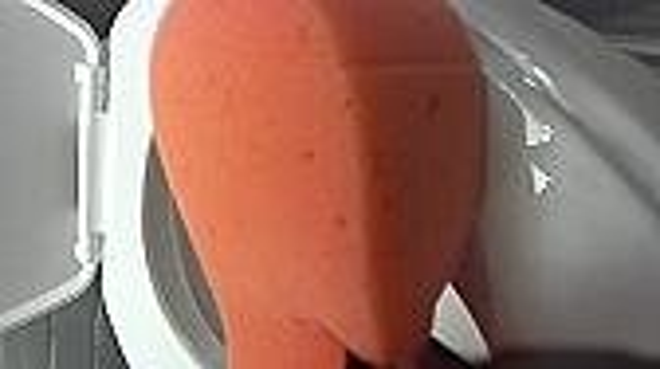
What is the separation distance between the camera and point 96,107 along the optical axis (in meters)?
0.343

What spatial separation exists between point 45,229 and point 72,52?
18.9 cm

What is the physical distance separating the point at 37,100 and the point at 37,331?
61.6cm

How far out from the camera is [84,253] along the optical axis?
0.383 metres

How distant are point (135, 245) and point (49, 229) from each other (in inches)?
4.20

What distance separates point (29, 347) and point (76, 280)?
1.631 ft

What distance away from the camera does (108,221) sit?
36.8 centimetres

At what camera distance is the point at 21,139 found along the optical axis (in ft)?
1.095

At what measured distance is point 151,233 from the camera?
0.357 meters

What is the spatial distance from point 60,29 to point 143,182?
15.9 centimetres

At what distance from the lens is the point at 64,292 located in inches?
15.14

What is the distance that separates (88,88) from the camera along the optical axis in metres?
0.335

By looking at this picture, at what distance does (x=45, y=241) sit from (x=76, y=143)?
11.5 centimetres

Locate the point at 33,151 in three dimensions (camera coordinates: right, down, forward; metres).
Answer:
(-0.288, -0.037, 0.341)

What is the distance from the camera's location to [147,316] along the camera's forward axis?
337 mm

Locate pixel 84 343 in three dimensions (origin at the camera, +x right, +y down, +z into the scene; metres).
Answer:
(-0.548, 0.362, 0.790)

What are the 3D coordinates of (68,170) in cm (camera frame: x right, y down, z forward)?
(-26.7, -1.8, 36.1)

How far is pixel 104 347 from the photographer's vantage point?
830 millimetres
